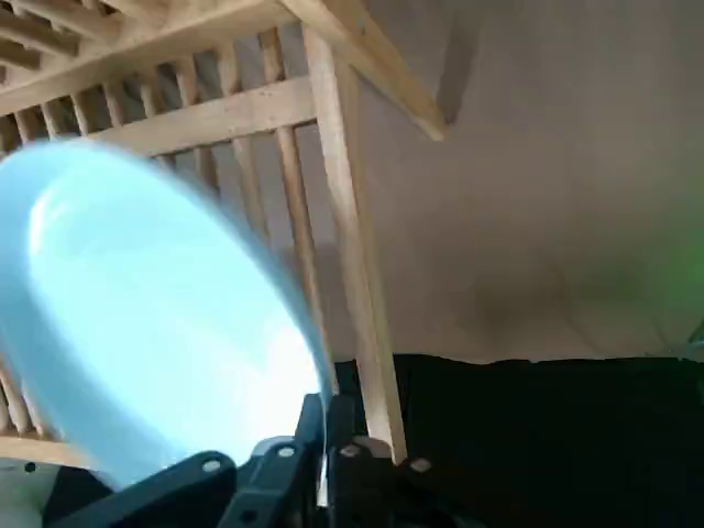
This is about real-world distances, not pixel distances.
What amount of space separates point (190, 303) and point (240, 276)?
0.031 m

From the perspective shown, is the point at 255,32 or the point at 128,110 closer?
the point at 255,32

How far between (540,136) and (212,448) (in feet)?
1.015

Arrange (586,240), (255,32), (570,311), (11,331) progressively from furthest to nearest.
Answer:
1. (570,311)
2. (586,240)
3. (11,331)
4. (255,32)

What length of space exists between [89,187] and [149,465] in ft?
0.437

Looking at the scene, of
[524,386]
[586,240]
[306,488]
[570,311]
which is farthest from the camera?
[524,386]

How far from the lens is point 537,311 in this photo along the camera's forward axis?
530mm

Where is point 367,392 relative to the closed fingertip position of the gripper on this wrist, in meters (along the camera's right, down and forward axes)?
(0.015, -0.002, 0.023)

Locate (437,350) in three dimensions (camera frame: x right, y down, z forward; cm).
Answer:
(13.0, 13.1, 66.2)

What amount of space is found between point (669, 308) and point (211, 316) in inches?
20.57

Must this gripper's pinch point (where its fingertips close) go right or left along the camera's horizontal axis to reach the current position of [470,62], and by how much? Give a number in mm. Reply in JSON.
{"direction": "right", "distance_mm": 89}

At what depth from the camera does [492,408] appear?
62.2 centimetres

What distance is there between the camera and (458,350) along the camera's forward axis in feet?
2.131

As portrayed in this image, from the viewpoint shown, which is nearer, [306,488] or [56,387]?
[306,488]

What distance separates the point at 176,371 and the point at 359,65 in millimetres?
147

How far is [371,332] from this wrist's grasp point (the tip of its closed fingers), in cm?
3.6

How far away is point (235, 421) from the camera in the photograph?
18.0 centimetres

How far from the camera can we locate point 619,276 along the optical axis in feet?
1.476

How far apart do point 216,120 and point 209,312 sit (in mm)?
85

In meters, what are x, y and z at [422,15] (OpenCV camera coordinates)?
(0.044, -0.160, 0.270)

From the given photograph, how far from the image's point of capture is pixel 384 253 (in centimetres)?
48.1

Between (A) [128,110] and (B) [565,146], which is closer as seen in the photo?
(A) [128,110]

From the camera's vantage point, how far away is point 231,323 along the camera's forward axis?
0.160m

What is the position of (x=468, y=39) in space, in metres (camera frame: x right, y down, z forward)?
(0.075, -0.149, 0.278)

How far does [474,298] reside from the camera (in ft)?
1.727

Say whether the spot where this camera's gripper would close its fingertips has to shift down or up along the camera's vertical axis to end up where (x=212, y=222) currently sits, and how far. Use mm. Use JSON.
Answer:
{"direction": "up", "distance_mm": 68}

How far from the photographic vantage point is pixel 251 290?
148 mm
